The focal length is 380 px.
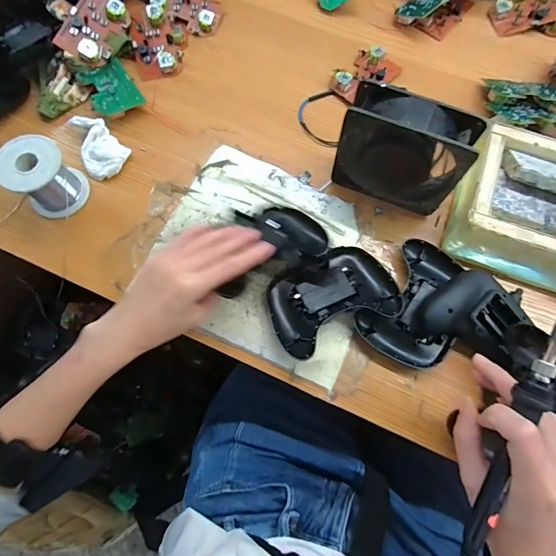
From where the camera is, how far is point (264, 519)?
1.219ft

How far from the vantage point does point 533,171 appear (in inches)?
15.02

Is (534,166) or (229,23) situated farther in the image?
(229,23)

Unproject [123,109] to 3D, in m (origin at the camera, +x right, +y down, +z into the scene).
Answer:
(-0.183, -0.202, 0.441)

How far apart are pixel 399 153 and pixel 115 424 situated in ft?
2.027

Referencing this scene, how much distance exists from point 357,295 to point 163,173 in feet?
0.857

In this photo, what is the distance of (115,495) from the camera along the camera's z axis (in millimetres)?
752

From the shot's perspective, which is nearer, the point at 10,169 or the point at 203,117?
the point at 10,169

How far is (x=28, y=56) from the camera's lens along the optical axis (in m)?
0.450

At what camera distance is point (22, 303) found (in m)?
0.706

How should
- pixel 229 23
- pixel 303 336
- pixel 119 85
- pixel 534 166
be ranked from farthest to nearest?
pixel 229 23
pixel 119 85
pixel 534 166
pixel 303 336

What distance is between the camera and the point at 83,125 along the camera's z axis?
0.427 m

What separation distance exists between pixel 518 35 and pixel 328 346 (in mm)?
511

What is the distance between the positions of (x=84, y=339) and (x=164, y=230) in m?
0.140

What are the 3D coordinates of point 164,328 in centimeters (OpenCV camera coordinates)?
(-9.8, 4.3, 33.1)

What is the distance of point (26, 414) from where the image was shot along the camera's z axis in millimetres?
320

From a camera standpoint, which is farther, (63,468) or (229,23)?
(229,23)

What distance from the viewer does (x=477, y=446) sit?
0.862 feet

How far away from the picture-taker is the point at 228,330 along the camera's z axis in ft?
1.249

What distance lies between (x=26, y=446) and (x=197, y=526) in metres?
0.161

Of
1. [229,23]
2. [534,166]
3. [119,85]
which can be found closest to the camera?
[534,166]

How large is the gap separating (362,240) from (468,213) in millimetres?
110

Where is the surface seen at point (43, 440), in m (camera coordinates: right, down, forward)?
(-0.199, 0.137, 0.331)
